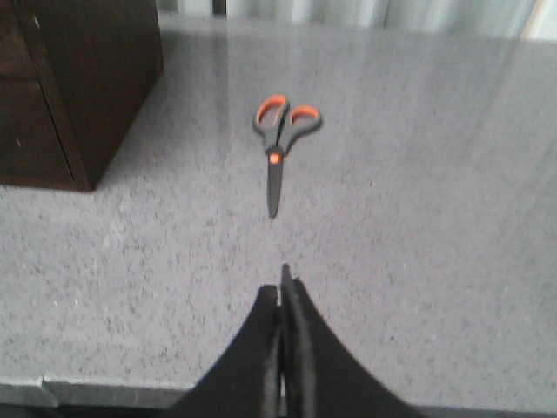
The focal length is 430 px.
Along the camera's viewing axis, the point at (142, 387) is 0.276 m out.
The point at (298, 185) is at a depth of 0.423 m.
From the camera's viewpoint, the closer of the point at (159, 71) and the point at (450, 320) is the point at (450, 320).
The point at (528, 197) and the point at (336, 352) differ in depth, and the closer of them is the point at (336, 352).
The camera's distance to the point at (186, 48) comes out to 0.618 m.
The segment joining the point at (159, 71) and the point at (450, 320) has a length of 0.441 m.
